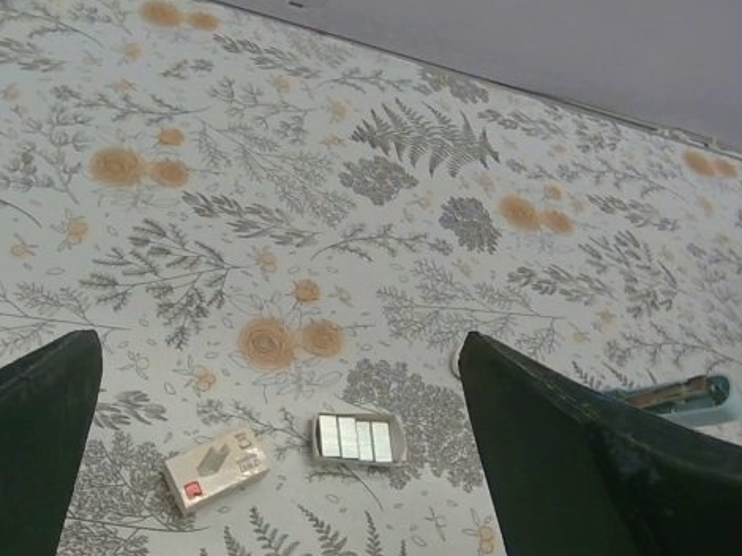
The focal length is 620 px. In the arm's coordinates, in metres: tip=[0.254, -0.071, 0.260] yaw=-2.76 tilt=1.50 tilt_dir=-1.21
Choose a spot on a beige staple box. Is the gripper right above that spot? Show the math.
Beige staple box: at (231, 462)
Where the gripper would land: (156, 551)
Gap right in the image ≈ 0.034 m
Gap up in the image ≈ 0.047 m
Image right, in the arm's axes = (cos(yaw), sin(yaw)) = (cos(-2.76), sin(-2.76)) = (-0.928, -0.372)
Image up, in the arm's axes = (-sin(yaw), cos(yaw)) = (0.372, -0.928)
Move = gap right * image right + gap up * image up = 0.034 * (-0.928, -0.372) + 0.047 * (0.372, -0.928) = (-0.014, -0.056) m
Goal = tip + move = (0.254, -0.071) + (-0.014, -0.056) = (0.240, -0.127) m
Distance to move = sqrt((-0.014)^2 + (-0.056)^2) = 0.058 m
Lined up (within 0.02 m)? 0.058 >= 0.02, so no
